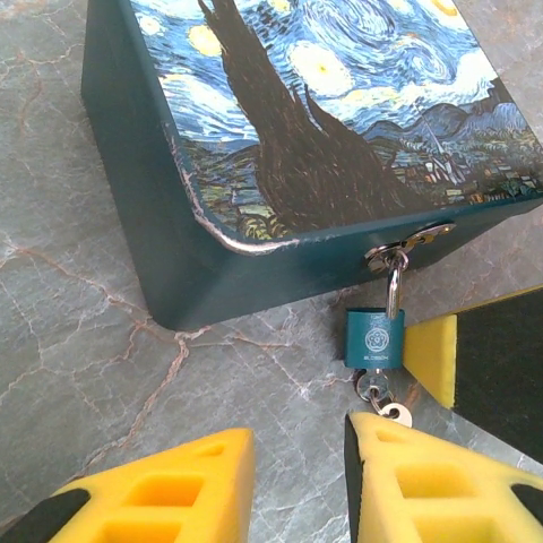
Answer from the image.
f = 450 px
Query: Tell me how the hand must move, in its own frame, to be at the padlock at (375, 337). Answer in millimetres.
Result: 31 mm right, 31 mm down, 83 mm forward
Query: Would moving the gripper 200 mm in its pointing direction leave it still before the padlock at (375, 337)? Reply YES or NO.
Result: NO
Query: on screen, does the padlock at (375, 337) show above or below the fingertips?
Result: above
